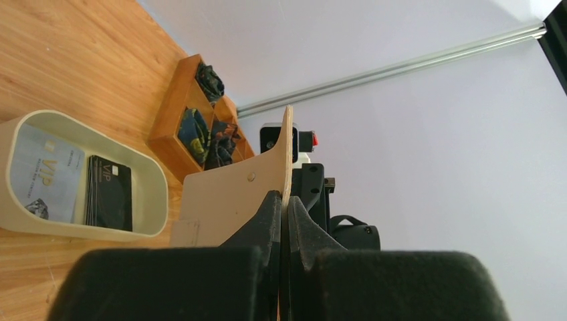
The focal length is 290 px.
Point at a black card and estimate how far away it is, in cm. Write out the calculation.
Position in the image: (110, 194)
Endpoints: (86, 192), (131, 194)
Apparent size = sqrt((131 - 86)**2 + (194 - 192)**2) = 45 px
Real size ~ 5.5 cm
Distance from the camera = focal length * real size / apparent size = 290 * 5.5 / 45 = 35.4 cm
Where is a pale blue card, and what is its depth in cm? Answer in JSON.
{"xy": [46, 172], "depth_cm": 26.4}
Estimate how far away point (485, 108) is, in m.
0.840
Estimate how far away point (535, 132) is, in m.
0.796
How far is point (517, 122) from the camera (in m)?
0.812
